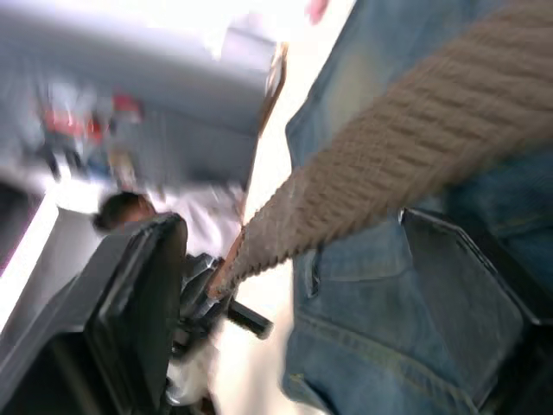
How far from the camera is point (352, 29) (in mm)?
343

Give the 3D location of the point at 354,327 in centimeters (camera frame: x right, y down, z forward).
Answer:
(5.1, 7.9, 21.7)

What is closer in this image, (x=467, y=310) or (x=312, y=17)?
(x=467, y=310)

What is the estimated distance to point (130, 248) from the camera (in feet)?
0.222

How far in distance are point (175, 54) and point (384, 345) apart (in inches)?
33.58

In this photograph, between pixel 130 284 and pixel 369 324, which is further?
pixel 369 324

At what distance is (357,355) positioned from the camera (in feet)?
0.679

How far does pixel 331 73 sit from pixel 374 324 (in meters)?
0.292

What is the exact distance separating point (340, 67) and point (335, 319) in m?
0.264

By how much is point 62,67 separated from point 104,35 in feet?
0.589

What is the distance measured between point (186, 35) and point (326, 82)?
1.767ft

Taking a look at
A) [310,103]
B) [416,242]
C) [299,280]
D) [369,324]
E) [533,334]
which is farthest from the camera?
[310,103]

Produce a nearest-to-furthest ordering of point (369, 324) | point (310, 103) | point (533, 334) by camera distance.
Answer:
1. point (533, 334)
2. point (369, 324)
3. point (310, 103)

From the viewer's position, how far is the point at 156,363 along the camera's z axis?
0.229 feet

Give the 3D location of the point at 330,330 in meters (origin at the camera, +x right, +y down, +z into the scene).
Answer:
(0.040, 0.092, 0.247)

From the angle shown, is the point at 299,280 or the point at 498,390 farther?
the point at 299,280

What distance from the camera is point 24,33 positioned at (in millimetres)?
861

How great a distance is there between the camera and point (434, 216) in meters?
0.078

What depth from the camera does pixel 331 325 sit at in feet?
0.812

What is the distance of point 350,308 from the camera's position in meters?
0.226

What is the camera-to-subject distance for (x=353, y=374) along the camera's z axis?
8.11 inches

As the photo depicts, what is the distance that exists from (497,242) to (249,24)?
761 millimetres

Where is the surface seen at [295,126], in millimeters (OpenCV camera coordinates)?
(27, -107, 467)
